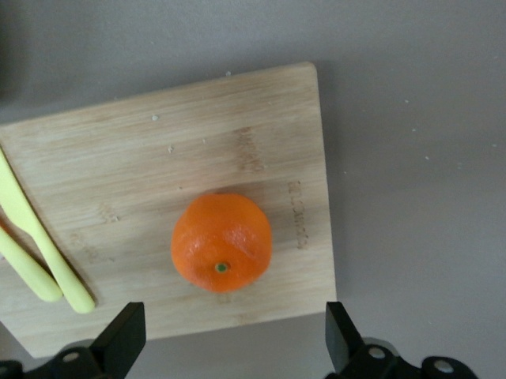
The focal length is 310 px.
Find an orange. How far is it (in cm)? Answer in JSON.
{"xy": [222, 236], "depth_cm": 20.0}
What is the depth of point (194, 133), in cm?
22.1
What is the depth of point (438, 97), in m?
0.231
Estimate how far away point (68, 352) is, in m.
0.104
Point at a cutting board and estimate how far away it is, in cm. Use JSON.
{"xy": [109, 173], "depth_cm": 23.2}
